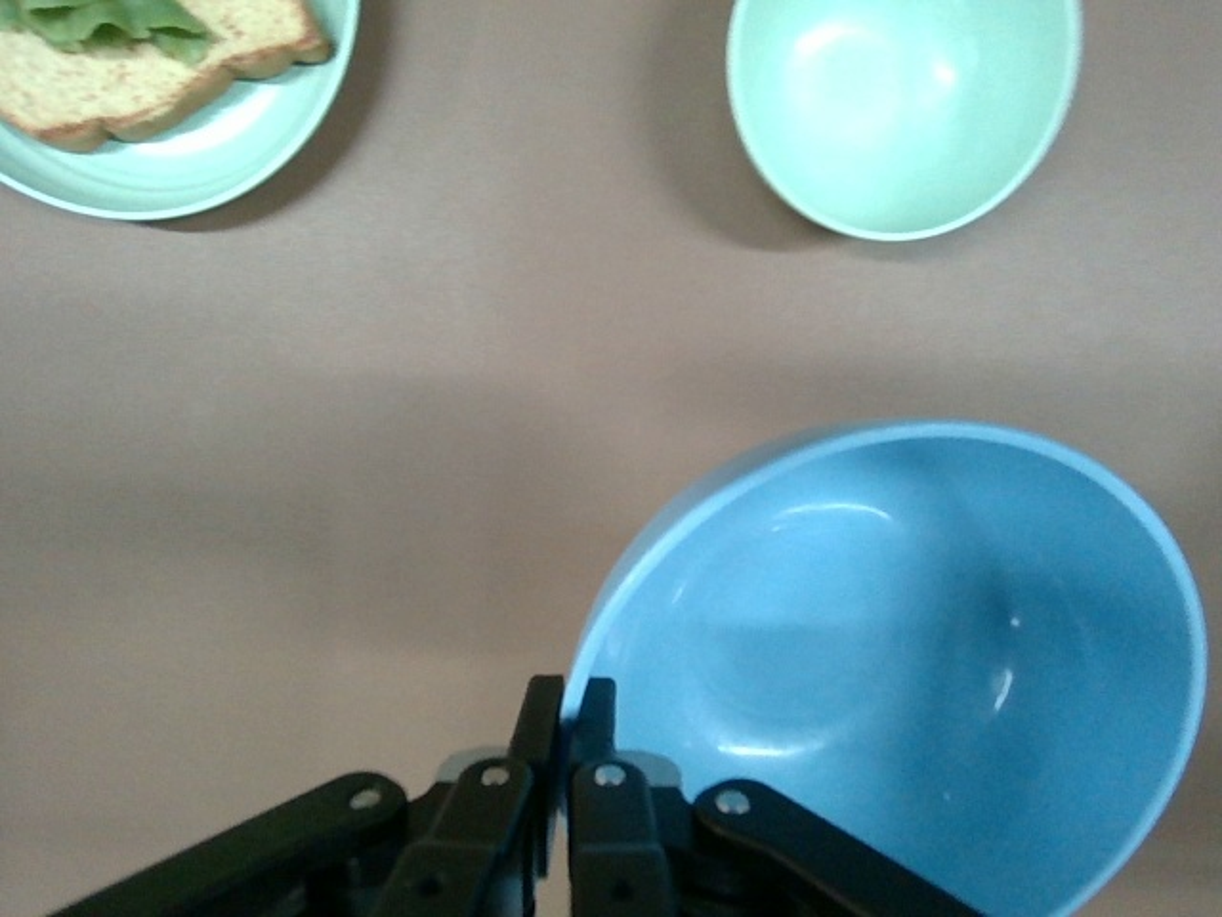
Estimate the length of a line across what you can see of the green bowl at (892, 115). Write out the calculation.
True size ≈ 12.8 cm
Opposite edges: (736, 120), (1062, 120)
Size in pixels = 1062 - 736 = 326 px
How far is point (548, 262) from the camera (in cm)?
34.4
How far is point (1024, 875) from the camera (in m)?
0.17
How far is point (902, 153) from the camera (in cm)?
32.7
